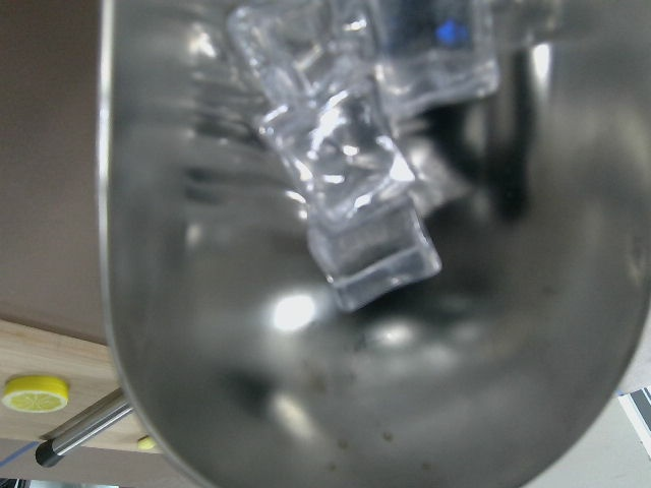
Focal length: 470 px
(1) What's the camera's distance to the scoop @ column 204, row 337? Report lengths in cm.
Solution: 19.9
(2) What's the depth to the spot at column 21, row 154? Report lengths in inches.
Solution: 11.4
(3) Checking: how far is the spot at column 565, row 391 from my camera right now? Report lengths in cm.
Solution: 22.5
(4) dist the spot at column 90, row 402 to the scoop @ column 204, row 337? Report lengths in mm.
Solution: 434
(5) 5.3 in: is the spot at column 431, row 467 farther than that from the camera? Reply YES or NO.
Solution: YES
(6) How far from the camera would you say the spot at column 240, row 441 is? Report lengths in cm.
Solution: 18.5
